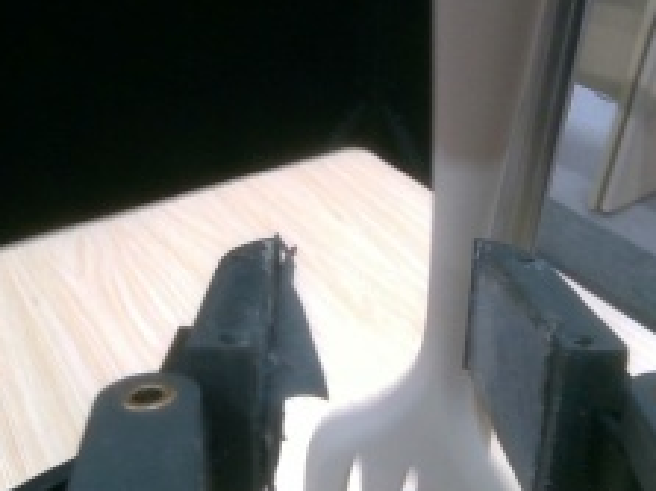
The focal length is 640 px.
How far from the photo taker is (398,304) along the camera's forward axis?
537 millimetres

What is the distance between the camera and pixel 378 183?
0.693 m

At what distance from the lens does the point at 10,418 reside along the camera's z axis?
423 mm

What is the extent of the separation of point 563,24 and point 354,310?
1.261 ft

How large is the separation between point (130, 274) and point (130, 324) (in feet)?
0.212

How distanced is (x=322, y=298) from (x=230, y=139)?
388 millimetres

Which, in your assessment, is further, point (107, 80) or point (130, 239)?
point (107, 80)

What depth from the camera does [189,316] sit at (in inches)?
20.19

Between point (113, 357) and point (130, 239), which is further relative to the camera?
point (130, 239)

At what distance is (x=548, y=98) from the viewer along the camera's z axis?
172 millimetres

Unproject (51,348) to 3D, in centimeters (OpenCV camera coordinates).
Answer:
(-21.0, 7.8, 47.8)

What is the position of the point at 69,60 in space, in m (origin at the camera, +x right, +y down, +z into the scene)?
(-0.301, -0.216, 0.735)

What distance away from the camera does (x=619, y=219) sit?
2.000m

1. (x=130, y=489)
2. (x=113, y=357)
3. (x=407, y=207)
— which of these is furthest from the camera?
(x=407, y=207)

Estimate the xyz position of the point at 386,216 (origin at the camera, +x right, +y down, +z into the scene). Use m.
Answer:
(0.059, -0.030, 0.645)

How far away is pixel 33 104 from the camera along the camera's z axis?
752 mm

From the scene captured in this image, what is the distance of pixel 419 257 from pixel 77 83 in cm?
46.3

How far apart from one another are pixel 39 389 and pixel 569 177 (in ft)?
6.650

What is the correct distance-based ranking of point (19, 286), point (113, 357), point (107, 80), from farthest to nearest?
1. point (107, 80)
2. point (19, 286)
3. point (113, 357)

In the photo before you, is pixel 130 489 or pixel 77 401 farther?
pixel 77 401

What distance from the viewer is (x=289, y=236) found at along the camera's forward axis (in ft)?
1.997

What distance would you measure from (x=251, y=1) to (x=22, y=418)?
547mm

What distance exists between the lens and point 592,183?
1.997 metres
